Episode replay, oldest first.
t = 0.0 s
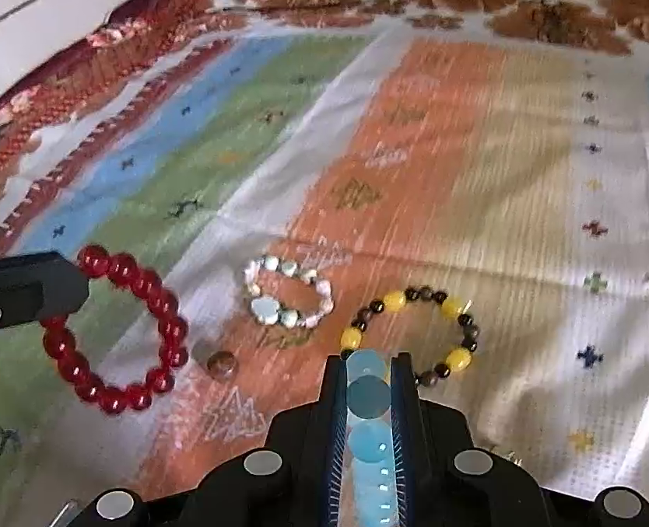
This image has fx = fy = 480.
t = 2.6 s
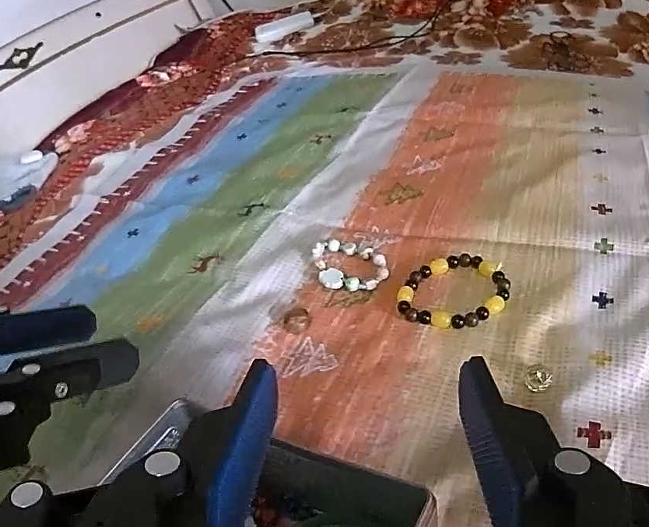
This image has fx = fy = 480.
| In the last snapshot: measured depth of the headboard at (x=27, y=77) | 87 centimeters |
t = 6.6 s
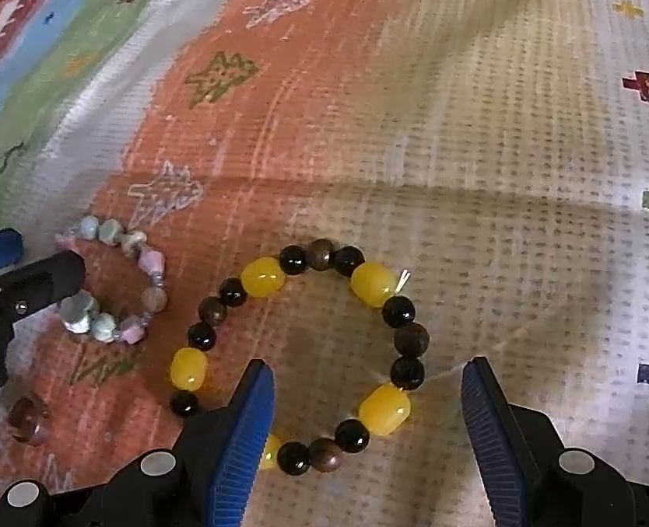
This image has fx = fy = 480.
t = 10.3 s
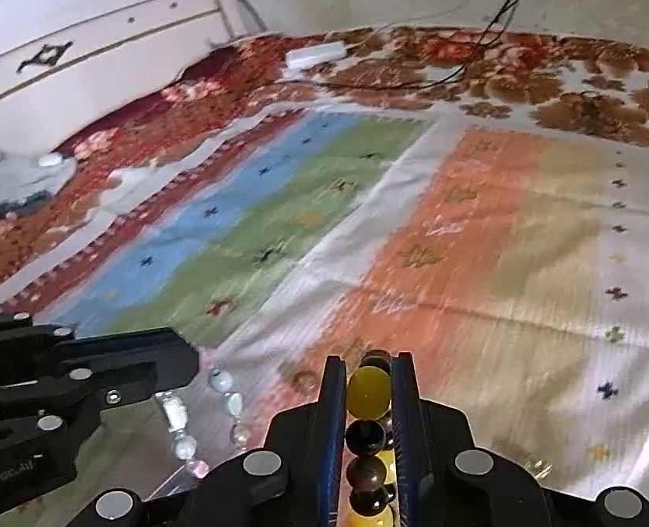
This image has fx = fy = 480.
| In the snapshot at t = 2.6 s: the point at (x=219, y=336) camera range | 36 centimeters |
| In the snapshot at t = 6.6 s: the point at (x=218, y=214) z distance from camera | 18 centimeters |
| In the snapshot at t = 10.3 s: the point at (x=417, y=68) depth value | 94 centimeters |
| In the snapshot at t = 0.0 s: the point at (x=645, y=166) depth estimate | 36 centimeters |
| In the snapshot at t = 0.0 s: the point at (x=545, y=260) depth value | 31 centimeters |
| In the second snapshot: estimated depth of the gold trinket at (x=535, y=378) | 27 centimeters |
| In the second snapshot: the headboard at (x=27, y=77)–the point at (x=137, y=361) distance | 102 centimeters |
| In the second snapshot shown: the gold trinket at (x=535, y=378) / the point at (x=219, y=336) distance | 23 centimeters |
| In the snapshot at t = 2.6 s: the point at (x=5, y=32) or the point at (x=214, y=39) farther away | the point at (x=214, y=39) |
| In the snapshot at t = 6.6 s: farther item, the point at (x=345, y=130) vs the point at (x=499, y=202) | the point at (x=345, y=130) |
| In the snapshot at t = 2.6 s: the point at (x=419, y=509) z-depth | 17 centimeters |
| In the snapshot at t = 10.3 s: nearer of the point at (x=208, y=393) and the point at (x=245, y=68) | the point at (x=208, y=393) |
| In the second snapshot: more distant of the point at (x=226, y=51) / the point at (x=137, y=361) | the point at (x=226, y=51) |
